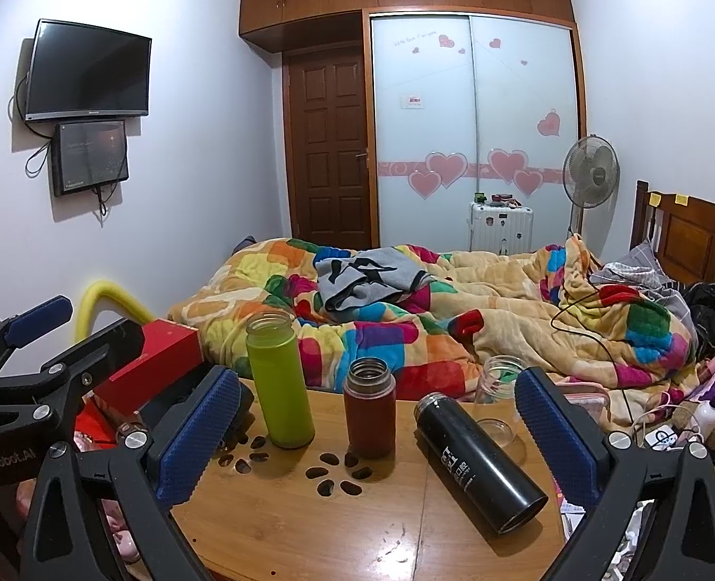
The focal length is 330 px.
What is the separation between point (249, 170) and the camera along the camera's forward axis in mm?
2453

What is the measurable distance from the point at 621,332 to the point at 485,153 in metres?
1.746

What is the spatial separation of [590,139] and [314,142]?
2304 mm

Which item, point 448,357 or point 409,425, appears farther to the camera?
point 448,357

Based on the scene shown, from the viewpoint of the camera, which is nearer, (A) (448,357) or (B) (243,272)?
(A) (448,357)

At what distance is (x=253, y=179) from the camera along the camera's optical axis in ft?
8.299

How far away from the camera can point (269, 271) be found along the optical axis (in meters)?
1.190

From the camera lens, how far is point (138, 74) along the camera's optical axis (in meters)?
1.072

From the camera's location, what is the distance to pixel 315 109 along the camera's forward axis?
2.681 m

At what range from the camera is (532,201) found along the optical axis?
79.93 inches

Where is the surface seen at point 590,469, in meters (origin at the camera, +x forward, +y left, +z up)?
(0.059, -0.059, -0.047)

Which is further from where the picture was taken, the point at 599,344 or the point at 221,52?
the point at 221,52

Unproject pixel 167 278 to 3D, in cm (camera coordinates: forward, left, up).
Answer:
(163.3, 107.3, 6.2)

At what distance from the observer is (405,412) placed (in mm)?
466

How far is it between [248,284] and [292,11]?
7.190ft

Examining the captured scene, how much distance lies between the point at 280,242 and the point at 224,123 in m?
1.400

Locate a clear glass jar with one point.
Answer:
(495, 378)

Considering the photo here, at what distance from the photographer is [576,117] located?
67.51 inches
